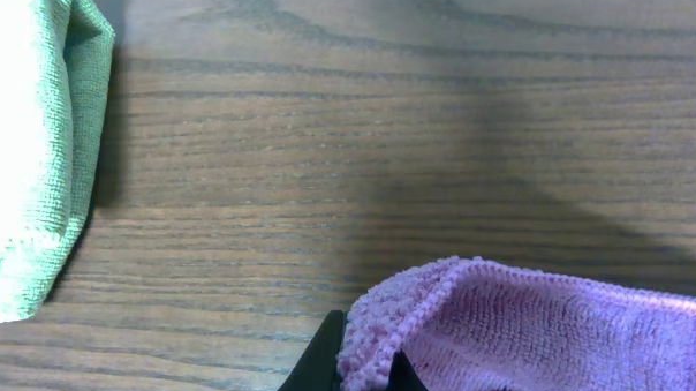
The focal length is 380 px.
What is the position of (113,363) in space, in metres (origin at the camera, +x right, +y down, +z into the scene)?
(-0.102, 0.073, 0.162)

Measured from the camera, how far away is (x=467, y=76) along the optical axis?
169 mm

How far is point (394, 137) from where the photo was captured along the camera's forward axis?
0.17m

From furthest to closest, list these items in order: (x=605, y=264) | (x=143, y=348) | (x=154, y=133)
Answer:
(x=154, y=133) → (x=143, y=348) → (x=605, y=264)

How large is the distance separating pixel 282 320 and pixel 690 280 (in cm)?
15.7

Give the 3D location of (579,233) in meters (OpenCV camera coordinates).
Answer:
(0.091, 0.015, 0.146)

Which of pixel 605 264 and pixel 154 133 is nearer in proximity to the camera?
pixel 605 264

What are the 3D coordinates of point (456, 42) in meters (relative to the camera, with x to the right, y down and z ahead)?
(0.051, -0.072, 0.174)

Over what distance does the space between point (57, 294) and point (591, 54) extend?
10.50 inches

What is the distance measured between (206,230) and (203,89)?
73mm

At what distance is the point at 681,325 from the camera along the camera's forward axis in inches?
5.16

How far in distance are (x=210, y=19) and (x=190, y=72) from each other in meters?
0.03

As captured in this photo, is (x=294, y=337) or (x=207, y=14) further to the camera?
(x=207, y=14)

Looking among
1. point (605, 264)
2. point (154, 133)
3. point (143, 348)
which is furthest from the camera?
point (154, 133)

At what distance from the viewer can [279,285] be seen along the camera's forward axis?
6.27 inches

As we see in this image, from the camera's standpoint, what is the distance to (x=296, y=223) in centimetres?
16.5

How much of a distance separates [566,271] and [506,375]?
4.6 centimetres

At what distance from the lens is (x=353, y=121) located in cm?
17.2

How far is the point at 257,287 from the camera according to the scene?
6.32 inches

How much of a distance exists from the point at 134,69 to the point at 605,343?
25.0 cm

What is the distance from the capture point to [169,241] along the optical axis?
0.17 meters

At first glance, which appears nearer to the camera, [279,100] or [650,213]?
[650,213]

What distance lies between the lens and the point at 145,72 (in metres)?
0.20
